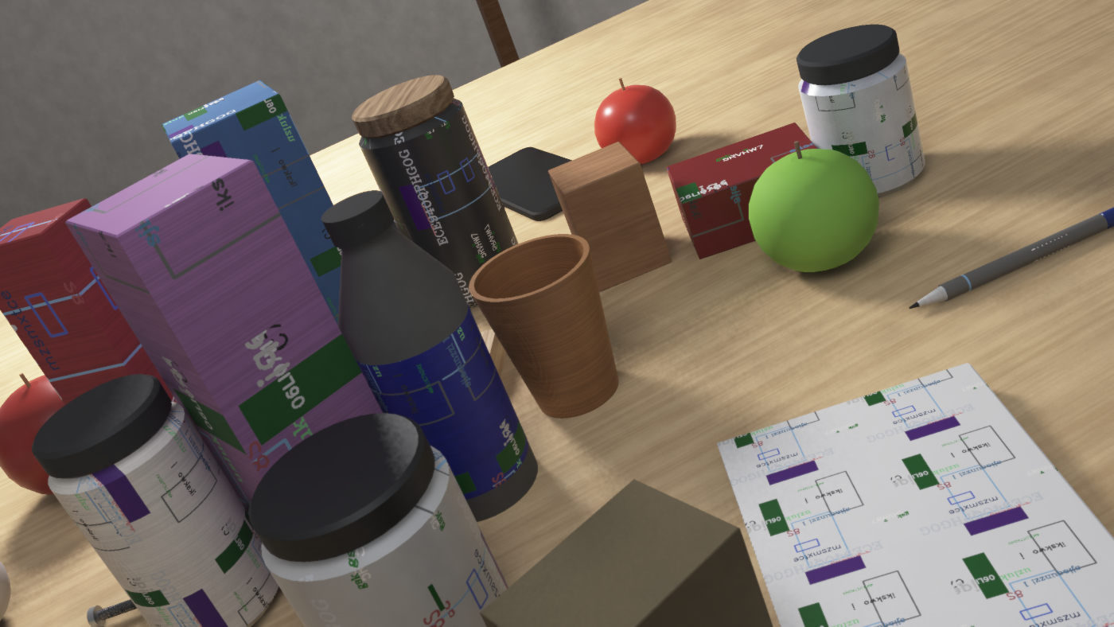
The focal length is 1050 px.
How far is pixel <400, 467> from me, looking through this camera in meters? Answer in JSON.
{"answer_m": 0.407}
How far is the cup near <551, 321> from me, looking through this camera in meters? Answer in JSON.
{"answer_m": 0.538}
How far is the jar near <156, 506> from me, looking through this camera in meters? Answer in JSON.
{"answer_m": 0.468}
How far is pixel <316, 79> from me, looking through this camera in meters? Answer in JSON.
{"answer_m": 3.286}
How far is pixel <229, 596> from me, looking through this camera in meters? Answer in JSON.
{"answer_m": 0.498}
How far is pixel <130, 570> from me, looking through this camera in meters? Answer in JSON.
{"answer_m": 0.479}
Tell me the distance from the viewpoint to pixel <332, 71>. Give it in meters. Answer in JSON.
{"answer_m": 3.258}
